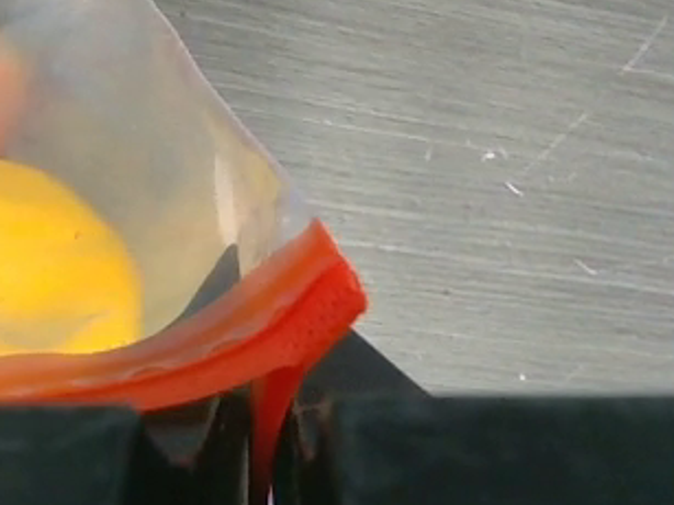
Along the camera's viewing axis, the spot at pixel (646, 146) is 37 cm out.
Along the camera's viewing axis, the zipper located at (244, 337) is 10 cm out.
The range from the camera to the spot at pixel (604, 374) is 39 cm.
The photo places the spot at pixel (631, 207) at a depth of 37 cm.
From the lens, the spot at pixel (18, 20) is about 29 cm away.
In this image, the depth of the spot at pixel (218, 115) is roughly 32 cm.
